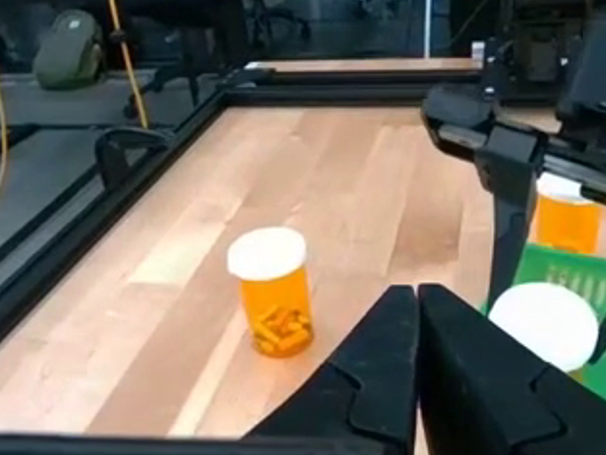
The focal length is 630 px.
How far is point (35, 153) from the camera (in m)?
2.805
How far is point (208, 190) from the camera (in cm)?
56.9
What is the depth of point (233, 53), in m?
2.106
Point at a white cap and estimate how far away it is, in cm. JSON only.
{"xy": [543, 314], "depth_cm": 28.0}
